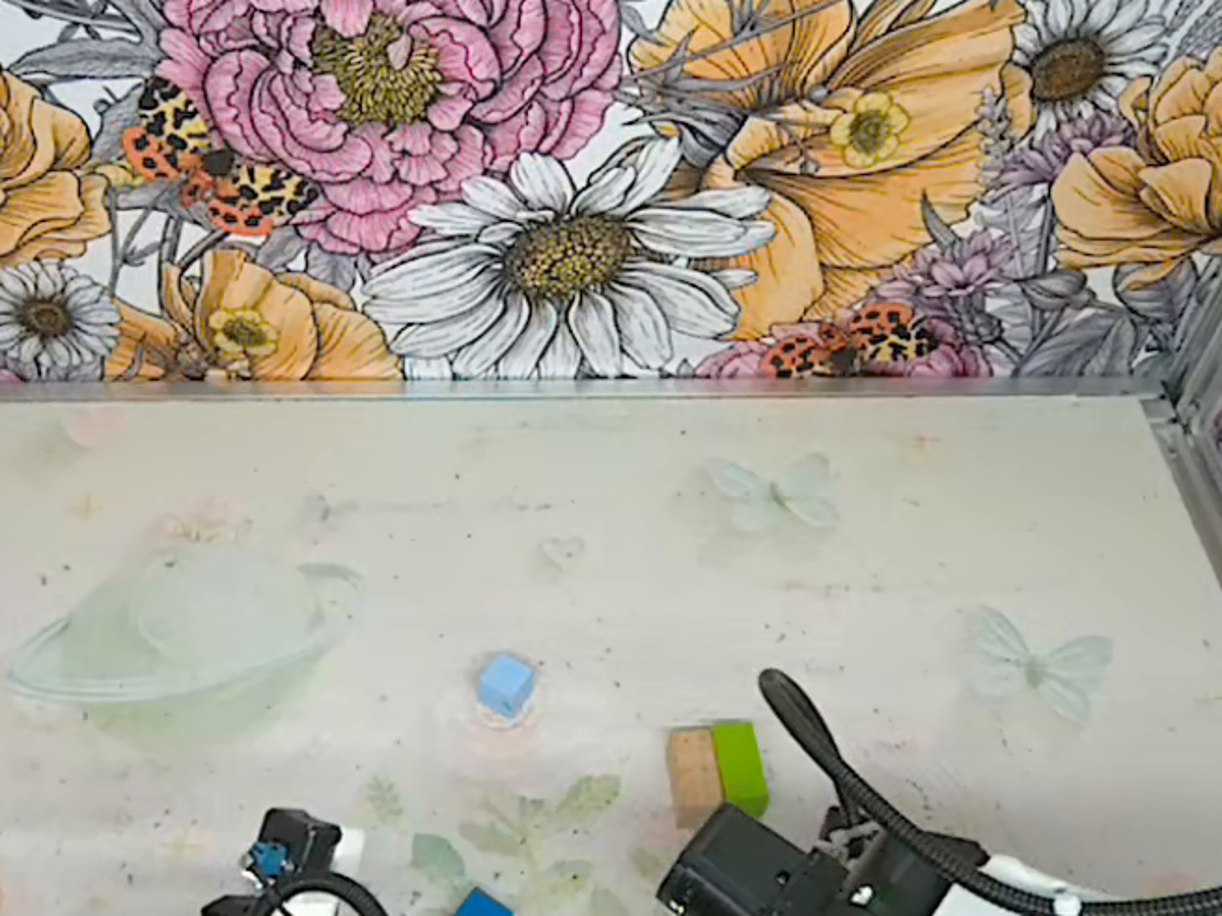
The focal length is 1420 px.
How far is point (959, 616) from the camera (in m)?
1.095
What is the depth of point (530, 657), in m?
1.062
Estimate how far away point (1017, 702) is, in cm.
104.5
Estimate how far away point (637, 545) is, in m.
1.140
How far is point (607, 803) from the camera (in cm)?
98.9
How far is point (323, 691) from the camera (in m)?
1.049
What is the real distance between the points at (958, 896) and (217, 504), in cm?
71.5
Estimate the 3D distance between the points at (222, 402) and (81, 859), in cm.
44.9
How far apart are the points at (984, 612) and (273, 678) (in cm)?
54.7
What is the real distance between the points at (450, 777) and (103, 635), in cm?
29.3
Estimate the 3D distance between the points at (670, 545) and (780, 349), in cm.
23.0
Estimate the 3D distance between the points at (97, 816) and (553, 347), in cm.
55.7
